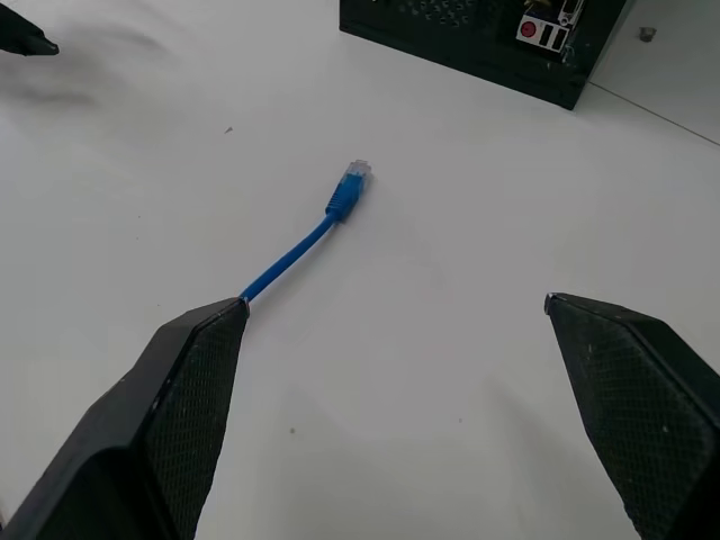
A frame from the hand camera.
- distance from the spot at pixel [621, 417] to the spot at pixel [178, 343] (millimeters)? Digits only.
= 75
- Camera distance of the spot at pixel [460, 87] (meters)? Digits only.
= 0.31
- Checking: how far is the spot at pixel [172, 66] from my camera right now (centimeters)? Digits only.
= 30
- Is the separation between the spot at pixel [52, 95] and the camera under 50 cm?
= yes
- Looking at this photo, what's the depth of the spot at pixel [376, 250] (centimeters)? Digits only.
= 21
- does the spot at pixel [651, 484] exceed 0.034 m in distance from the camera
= yes
